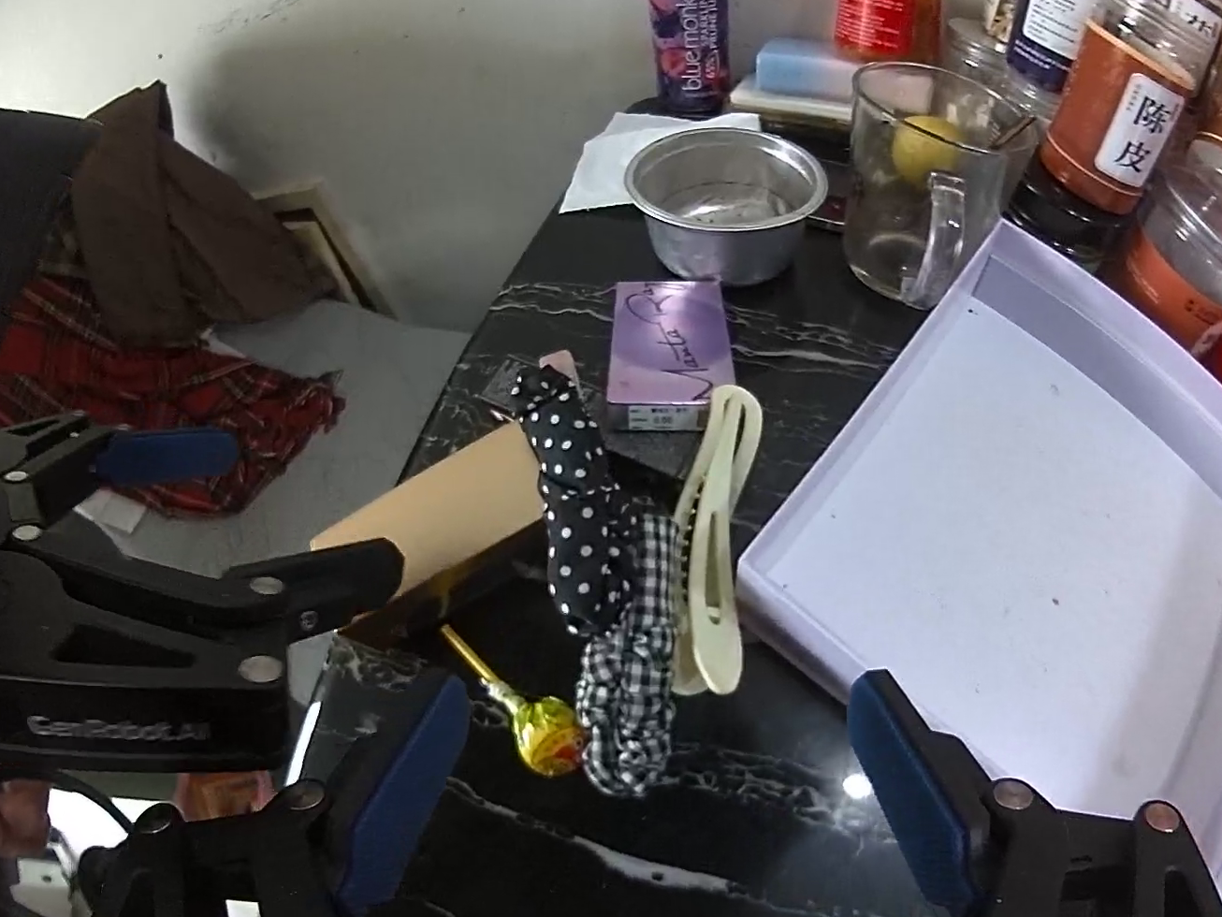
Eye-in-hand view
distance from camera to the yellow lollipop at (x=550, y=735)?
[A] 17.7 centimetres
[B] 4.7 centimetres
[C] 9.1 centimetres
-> A
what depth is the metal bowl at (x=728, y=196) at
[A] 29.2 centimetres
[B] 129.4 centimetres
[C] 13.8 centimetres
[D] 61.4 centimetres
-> A
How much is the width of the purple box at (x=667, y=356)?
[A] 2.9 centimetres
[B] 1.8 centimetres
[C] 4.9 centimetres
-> C
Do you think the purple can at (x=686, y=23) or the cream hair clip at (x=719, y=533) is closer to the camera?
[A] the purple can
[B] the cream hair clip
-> B
